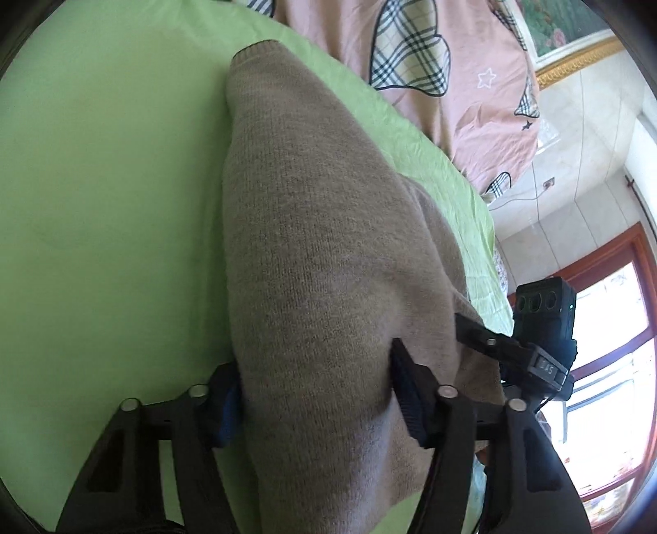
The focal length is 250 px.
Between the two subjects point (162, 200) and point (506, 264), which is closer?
point (162, 200)

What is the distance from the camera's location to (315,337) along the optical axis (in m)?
0.086

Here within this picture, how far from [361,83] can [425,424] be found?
1.282ft

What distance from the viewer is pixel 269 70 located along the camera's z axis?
0.130m

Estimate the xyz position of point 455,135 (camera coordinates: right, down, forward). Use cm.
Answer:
(26.7, -28.9, 41.6)

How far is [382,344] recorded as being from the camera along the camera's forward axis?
101mm

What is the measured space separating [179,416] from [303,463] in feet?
0.153

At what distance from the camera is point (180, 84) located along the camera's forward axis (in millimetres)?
113

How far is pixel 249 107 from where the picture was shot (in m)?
0.117

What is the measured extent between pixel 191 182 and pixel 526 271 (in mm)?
2172

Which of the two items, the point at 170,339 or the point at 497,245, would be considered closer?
the point at 170,339

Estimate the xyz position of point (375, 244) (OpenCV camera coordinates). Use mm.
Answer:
(22, -14, 109)

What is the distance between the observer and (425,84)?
11.93 inches

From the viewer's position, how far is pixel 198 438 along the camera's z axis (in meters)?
0.053

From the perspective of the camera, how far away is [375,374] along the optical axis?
0.308 ft

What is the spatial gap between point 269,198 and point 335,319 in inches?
2.13

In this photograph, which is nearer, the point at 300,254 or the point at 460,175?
the point at 300,254

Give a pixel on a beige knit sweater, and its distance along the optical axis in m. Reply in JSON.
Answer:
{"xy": [320, 263], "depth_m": 0.094}

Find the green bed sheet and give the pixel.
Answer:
(103, 197)
